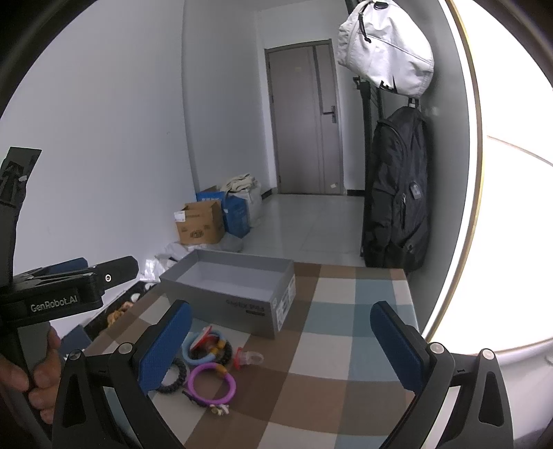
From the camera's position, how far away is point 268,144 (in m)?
2.439

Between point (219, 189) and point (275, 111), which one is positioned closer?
point (219, 189)

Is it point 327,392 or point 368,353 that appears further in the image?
point 368,353

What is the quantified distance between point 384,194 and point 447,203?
0.495ft

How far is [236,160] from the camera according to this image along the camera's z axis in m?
1.874

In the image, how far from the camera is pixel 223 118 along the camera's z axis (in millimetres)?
1590

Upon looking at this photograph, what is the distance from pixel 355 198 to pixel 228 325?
2329mm

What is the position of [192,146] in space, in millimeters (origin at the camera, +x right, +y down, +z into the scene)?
(-641, -673, 1322)

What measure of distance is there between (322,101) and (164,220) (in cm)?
208.2

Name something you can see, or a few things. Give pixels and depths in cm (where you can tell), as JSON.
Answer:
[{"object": "blue ring", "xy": [186, 350]}, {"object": "black bead bracelet", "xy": [175, 378]}, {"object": "open grey box", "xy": [228, 273], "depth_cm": 34.7}, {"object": "purple ring bracelet", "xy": [212, 383]}]

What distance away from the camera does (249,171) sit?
213.0cm

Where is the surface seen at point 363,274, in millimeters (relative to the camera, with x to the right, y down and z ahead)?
(140, 59, 346)

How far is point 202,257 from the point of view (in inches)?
13.97

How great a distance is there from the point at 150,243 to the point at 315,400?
120.4 centimetres

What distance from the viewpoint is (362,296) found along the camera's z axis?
0.294 m

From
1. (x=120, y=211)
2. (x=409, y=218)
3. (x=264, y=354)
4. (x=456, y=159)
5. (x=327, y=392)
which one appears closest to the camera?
(x=327, y=392)

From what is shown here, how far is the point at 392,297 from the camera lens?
0.279 m

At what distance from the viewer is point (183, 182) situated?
49.71 inches
